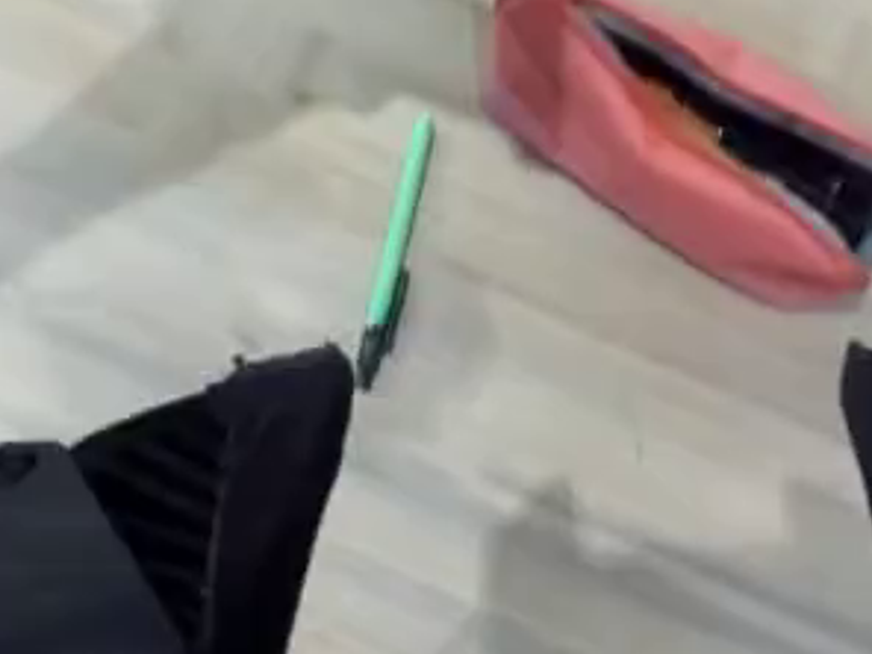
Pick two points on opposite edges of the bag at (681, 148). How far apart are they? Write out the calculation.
Actual size ≈ 9.4 cm
Edges: (635, 222), (744, 51)
Apparent size = √((744 − 635)² + (222 − 51)²) = 203 px
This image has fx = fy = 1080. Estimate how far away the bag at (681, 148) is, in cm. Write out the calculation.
Distance = focal length × actual size / apparent size = 1080 × 9.4 / 203 = 50.0 cm
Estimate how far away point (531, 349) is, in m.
0.547
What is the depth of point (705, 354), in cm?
55.2
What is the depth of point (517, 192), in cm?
56.3
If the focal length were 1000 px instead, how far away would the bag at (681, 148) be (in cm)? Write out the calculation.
Distance = focal length × actual size / apparent size = 1000 × 9.4 / 203 = 46.3 cm
